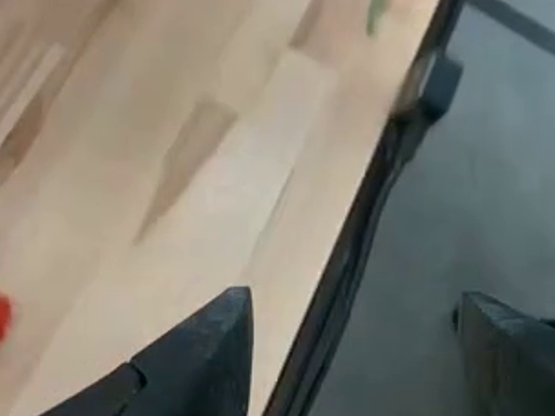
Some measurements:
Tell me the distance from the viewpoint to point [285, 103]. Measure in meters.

0.444 meters

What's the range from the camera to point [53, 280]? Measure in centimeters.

37.7 centimeters

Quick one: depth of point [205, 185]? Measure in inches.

16.3 inches

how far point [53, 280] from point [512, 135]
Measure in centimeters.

138.4 centimeters

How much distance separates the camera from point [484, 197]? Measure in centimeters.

144.7 centimeters

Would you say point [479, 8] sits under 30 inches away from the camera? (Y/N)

N

